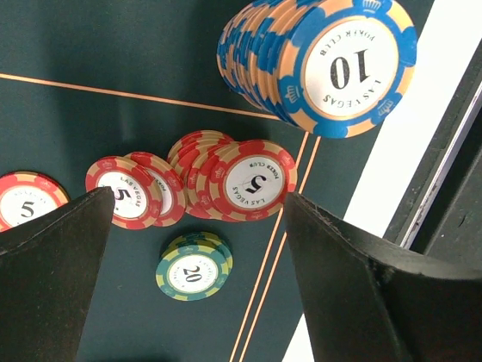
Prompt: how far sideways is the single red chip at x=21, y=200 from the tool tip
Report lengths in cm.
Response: 9 to the left

